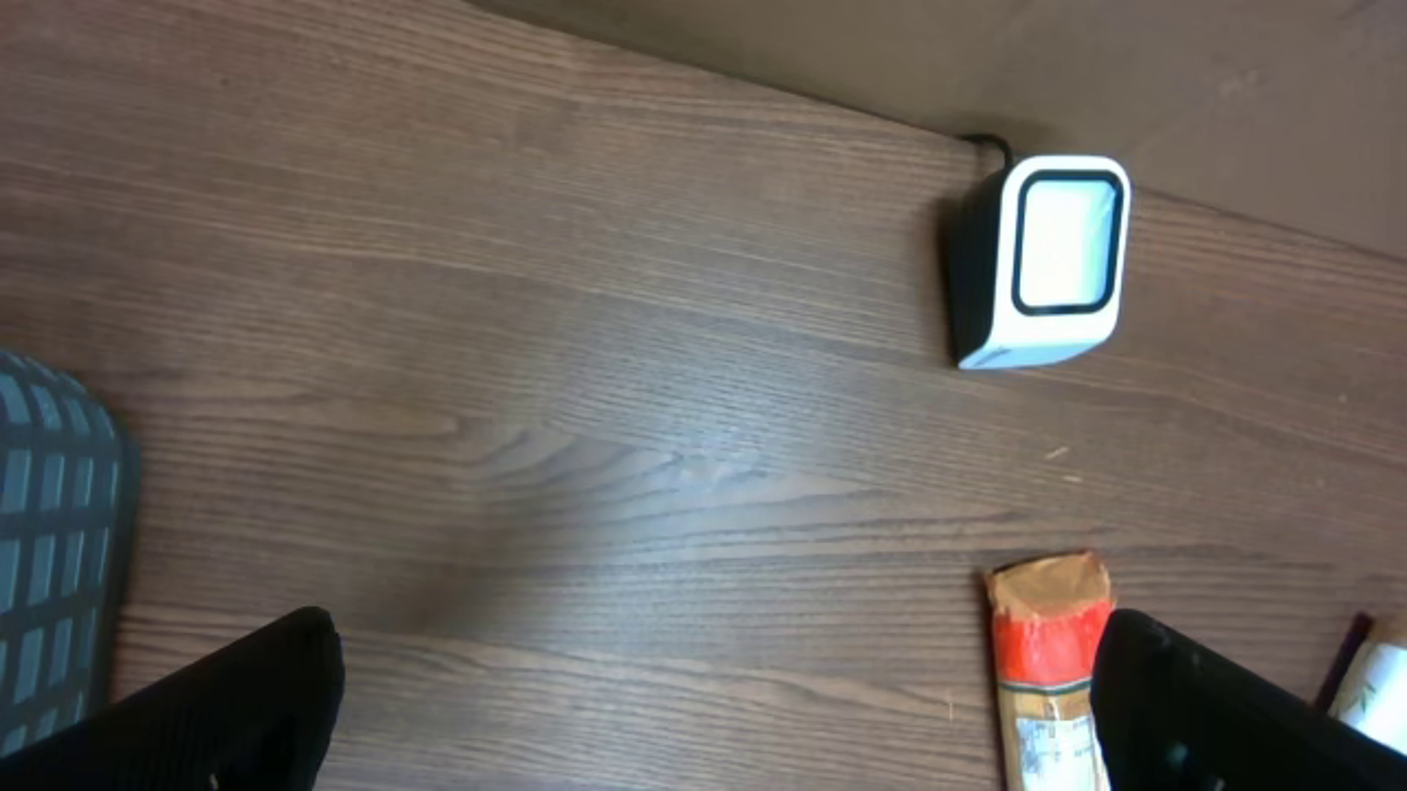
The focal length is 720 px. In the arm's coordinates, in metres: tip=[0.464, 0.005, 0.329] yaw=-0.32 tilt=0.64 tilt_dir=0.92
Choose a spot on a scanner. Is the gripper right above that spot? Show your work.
Scanner: at (1045, 262)
Going straight down, the gripper lands at: (568, 536)
Offset right in the image ≈ 0.269 m
Offset up in the image ≈ 0.165 m
Image right, in the arm's axes = (cos(yaw), sin(yaw)) = (cos(-0.32), sin(-0.32)) = (0.949, -0.315)
Image up, in the arm's axes = (-sin(yaw), cos(yaw)) = (0.315, 0.949)
Move = offset right · image right + offset up · image up = 0.269 · (0.949, -0.315) + 0.165 · (0.315, 0.949) = (0.307, 0.072) m
Goal = tip + move = (0.464, 0.005) + (0.307, 0.072) = (0.771, 0.077) m
Distance to move = √(0.307² + 0.072²) = 0.315 m
Lined up (within 0.02 m)? 0.315 ≥ 0.02, so no
